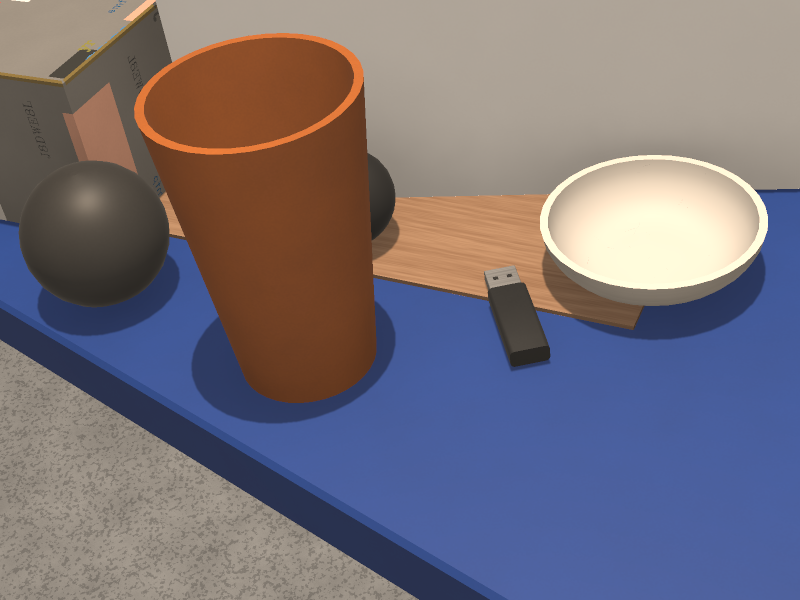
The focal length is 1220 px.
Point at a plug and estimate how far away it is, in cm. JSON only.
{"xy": [516, 317], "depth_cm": 43.5}
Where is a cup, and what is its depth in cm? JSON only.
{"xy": [273, 202], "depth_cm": 36.2}
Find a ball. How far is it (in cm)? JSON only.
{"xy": [94, 233], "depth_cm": 44.4}
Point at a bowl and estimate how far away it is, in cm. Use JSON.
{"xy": [653, 229], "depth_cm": 46.9}
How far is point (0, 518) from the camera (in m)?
1.403
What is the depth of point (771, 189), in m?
0.489
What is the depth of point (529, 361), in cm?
42.5
